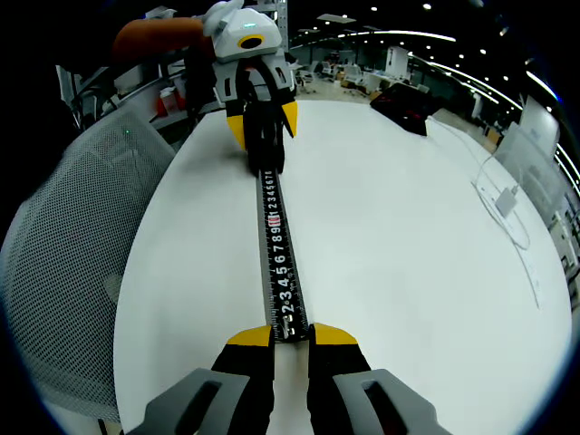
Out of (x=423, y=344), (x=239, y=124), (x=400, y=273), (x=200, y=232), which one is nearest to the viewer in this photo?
(x=423, y=344)

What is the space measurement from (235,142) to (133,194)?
0.192 m

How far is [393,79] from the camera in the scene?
2.569 m

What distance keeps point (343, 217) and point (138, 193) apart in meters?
0.302

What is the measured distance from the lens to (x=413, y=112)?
0.358 meters

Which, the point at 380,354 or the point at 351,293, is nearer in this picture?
the point at 380,354

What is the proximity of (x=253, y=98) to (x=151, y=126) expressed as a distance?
24.0 centimetres

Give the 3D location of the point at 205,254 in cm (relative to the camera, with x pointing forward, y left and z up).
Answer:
(16.2, 7.9, -2.2)

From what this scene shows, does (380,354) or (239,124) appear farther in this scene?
(239,124)

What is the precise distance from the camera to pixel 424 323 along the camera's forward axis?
118mm

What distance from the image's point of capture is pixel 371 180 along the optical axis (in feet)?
0.732

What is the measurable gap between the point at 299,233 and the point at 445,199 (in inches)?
8.58

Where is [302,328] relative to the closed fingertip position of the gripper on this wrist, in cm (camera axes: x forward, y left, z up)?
(-1.3, -0.2, -0.2)

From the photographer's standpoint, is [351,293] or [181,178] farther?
[181,178]

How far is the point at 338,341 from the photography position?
82 millimetres

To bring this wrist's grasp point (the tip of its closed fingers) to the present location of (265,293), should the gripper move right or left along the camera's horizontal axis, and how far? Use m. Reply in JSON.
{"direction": "left", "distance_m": 0.024}

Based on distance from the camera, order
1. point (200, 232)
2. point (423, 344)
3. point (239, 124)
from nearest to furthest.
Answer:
point (423, 344)
point (200, 232)
point (239, 124)

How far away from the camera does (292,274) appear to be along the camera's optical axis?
0.141 meters

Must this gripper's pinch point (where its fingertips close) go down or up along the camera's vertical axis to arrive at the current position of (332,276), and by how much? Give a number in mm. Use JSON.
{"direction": "up", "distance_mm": 24}

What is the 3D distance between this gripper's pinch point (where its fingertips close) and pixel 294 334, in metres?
0.017

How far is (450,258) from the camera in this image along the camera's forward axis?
0.499ft

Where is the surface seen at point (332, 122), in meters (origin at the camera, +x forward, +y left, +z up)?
(0.337, -0.080, 0.216)

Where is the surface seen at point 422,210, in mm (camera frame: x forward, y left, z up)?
(193, -158, 23)

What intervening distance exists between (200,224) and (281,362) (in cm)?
15.1

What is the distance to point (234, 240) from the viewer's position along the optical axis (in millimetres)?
171

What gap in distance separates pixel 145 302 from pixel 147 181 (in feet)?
0.727

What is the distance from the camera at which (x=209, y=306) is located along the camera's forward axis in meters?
0.132
